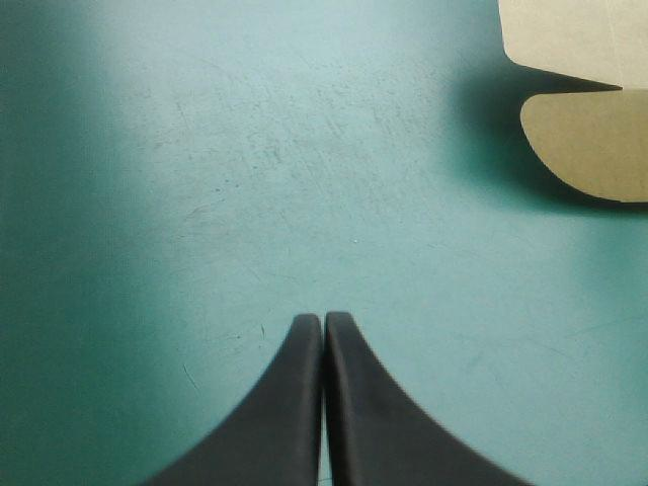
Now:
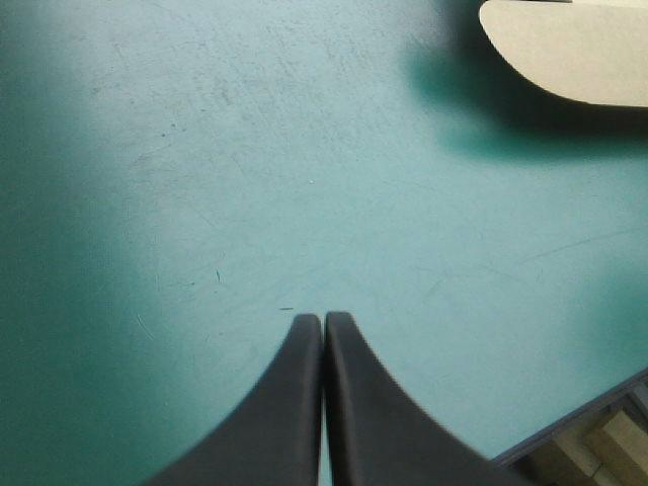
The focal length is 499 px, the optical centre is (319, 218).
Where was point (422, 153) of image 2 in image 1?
[466, 218]
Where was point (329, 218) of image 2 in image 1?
[373, 278]
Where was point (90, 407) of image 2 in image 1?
[135, 457]
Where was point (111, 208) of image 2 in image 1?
[165, 258]
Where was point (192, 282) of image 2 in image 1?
[238, 336]
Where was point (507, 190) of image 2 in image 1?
[553, 260]
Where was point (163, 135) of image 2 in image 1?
[217, 189]
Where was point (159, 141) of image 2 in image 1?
[213, 195]
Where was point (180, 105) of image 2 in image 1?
[234, 162]
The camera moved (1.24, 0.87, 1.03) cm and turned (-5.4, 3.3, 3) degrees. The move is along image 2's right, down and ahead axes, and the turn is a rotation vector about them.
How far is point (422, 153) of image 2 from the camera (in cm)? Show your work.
Match in image 1: (466, 218)
Lens distortion: small
Without the rotation = (466, 218) rotated by (5.4, -3.3, -3) degrees = (434, 164)
Shift in x = 434 − 422 = 12 px
Pixels from centre = 434 − 319 = 115 px
Depth = (focal length × move right − pixels from centre × move ahead) ÷ shift = (499 × 1.24 − 115 × 1.03) ÷ 12 = (618.76 − 118.45) ÷ 12 = 500.31 ÷ 12 = 41.7 cm
